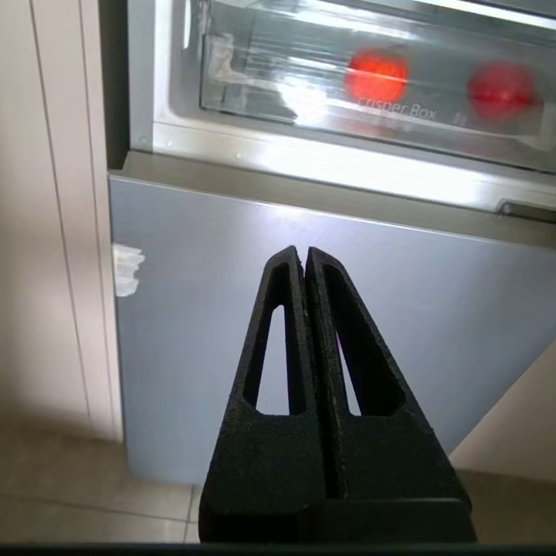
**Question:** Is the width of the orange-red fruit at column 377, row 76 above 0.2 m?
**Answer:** no

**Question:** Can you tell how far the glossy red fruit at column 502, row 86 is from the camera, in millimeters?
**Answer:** 567 mm

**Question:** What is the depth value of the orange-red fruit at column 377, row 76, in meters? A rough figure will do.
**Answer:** 0.57 m

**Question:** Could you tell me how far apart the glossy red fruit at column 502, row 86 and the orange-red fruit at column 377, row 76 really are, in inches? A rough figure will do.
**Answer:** 6 in

